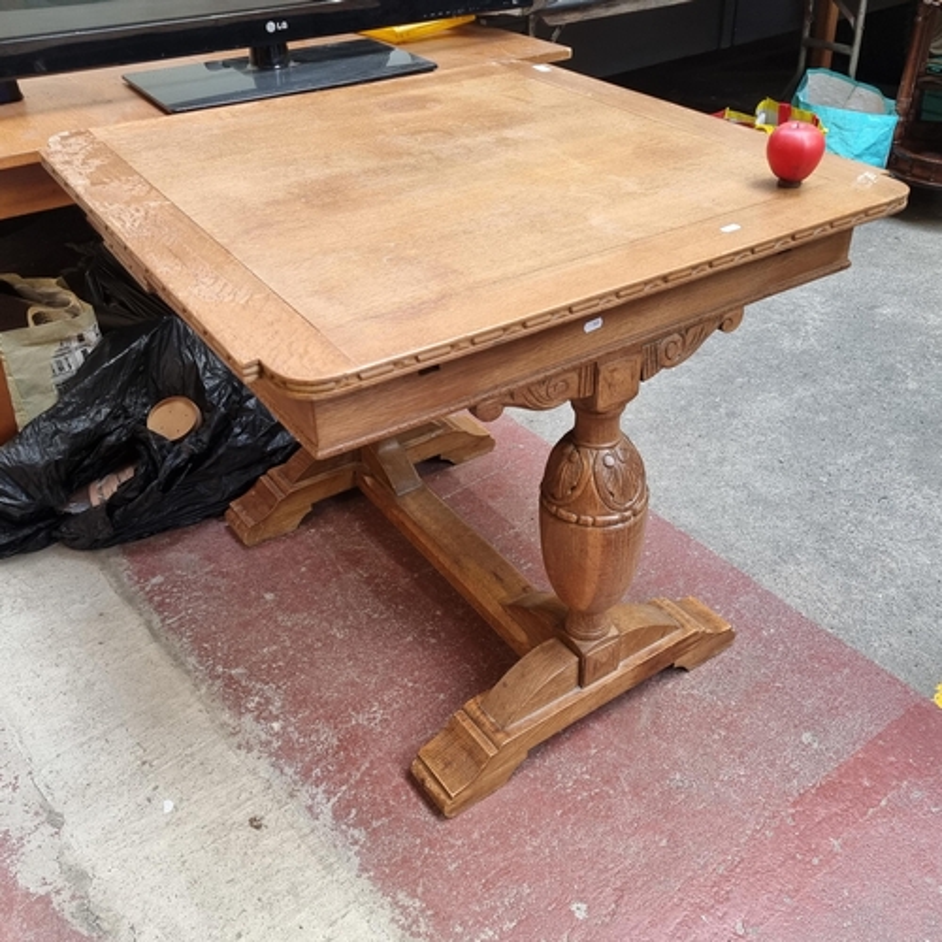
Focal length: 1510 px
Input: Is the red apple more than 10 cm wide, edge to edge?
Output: No
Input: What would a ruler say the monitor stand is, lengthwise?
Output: About 49 cm
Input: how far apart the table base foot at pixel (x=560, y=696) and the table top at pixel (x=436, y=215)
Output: About 73 cm
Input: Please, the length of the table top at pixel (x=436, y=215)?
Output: About 102 cm
